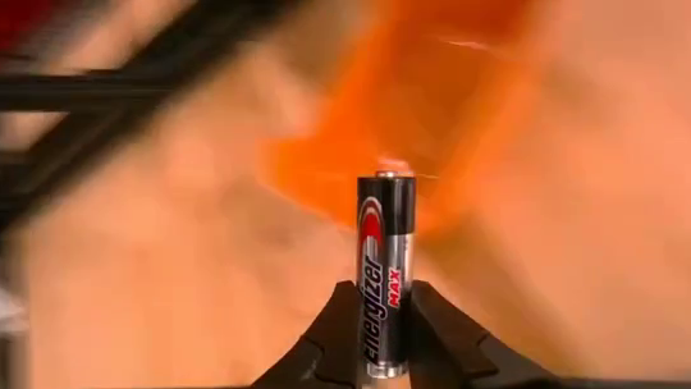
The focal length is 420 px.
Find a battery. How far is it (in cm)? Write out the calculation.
Location: (385, 191)
Edge pixels: (383, 378), (386, 172)
Span in the image = √((386 - 383)² + (378 - 172)²) = 206 px
Real span ≈ 4.8 cm
Distance = focal length × real span / span in the image = 420 × 4.8 / 206 = 9.8 cm
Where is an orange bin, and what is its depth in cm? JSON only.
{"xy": [429, 100], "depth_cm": 26.0}
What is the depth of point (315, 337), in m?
0.075
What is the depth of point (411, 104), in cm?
26.5
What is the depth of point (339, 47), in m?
0.305
